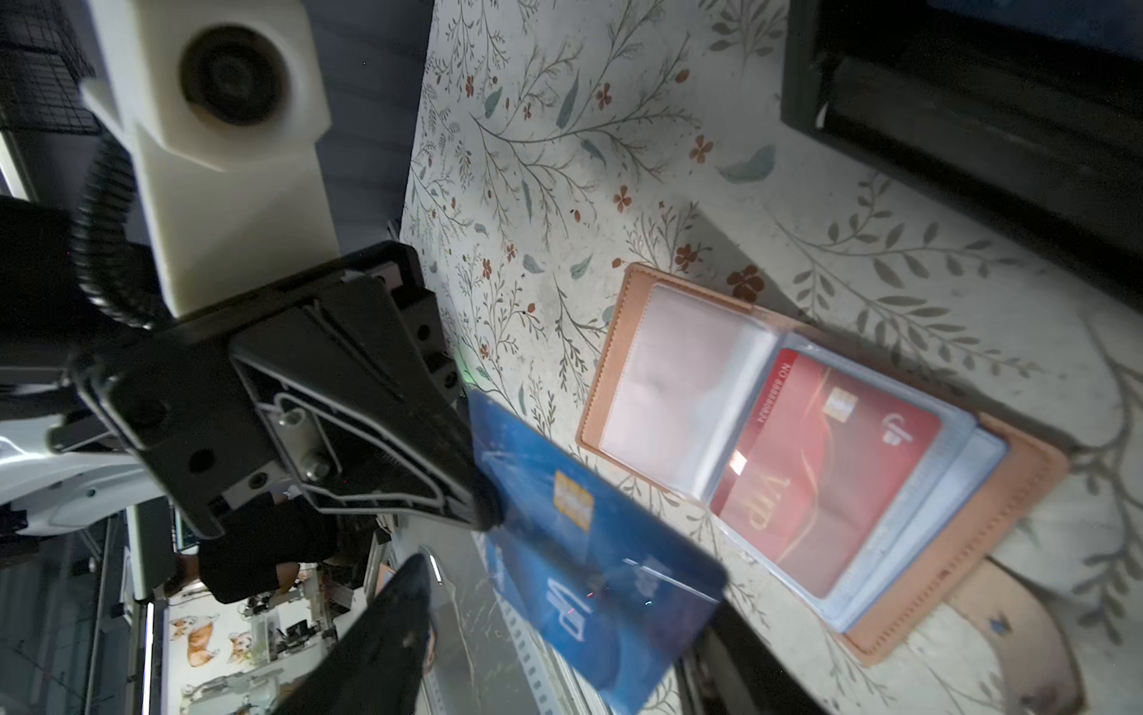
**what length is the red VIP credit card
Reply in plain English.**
close to 8.4 cm

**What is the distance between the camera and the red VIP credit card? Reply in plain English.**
Depth: 15.8 cm.

